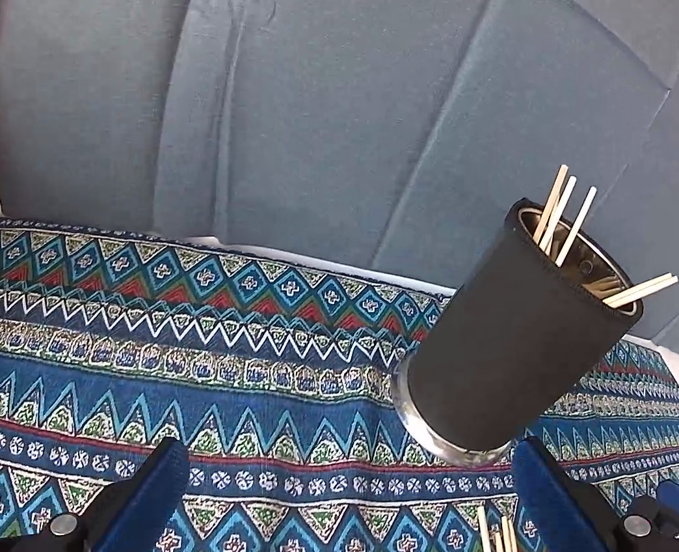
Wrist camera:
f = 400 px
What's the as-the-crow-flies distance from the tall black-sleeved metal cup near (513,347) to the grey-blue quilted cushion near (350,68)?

8.6 inches

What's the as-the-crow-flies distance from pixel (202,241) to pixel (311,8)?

8.9 inches

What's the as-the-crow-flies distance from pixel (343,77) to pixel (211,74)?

3.8 inches

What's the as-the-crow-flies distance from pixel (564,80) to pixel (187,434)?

15.1 inches

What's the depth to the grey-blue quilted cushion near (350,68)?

10.4 inches

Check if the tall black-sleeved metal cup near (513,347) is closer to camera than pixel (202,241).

yes

